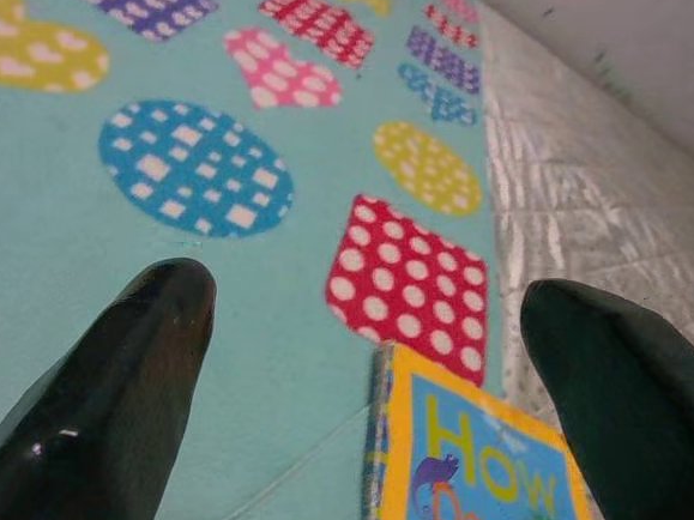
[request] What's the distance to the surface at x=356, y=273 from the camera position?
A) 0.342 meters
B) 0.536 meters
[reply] A) 0.342 meters
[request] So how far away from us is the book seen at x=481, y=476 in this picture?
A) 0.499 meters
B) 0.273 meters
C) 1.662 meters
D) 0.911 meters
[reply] B) 0.273 meters
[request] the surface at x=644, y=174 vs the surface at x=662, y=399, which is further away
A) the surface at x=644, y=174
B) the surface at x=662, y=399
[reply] A) the surface at x=644, y=174
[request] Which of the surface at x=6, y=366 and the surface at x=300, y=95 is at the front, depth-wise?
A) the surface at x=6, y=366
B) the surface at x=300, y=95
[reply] A) the surface at x=6, y=366
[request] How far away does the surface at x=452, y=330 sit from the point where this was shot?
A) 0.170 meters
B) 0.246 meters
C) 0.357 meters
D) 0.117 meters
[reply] C) 0.357 meters
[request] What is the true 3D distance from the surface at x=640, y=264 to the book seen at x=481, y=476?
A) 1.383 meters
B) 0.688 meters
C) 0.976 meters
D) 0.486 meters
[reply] D) 0.486 meters
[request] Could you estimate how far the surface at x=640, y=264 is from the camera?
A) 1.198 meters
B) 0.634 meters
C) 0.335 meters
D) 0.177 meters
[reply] B) 0.634 meters
